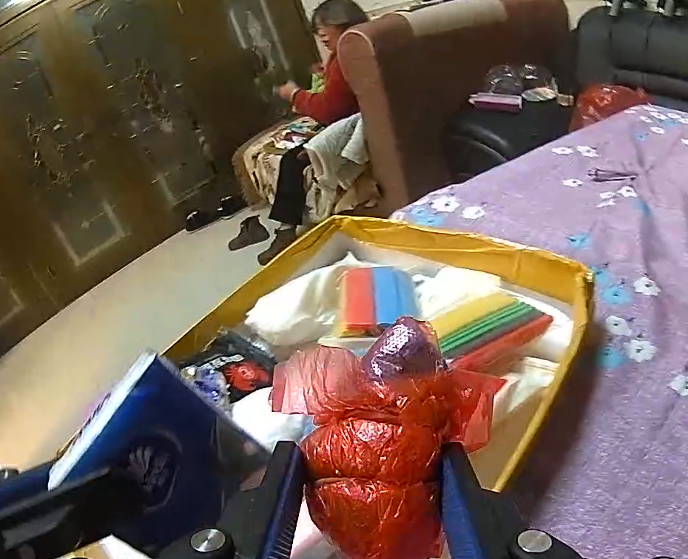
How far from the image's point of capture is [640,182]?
40.2 cm

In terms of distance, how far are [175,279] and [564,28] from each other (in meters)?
2.319

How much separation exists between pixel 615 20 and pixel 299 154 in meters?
1.467

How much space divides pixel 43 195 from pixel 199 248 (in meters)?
1.188

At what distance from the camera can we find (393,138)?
1399mm

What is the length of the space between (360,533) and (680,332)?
0.263 m

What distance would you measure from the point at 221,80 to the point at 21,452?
8.652 ft

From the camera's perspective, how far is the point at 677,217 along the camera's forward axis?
0.337 m

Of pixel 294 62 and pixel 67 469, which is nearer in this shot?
pixel 67 469

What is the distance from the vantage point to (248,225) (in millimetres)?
2476

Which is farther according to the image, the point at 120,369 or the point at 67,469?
the point at 120,369

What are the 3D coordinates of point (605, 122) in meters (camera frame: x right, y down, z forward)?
(0.371, -0.239, 0.553)

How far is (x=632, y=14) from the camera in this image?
1159mm

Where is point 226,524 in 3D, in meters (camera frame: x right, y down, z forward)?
(-0.025, 0.049, 0.081)

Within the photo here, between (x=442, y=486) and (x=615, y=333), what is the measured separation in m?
0.217

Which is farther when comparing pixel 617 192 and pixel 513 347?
pixel 617 192

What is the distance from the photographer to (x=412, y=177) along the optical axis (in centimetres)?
149.1

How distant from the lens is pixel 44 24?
2.107 m

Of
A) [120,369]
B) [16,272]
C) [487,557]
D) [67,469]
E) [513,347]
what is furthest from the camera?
[16,272]

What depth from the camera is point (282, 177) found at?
6.986 ft

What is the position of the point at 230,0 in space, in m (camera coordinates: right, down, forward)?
(-0.812, -2.010, 2.732)

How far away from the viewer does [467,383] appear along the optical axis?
130mm

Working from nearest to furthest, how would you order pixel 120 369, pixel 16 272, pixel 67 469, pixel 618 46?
pixel 67 469 → pixel 618 46 → pixel 120 369 → pixel 16 272
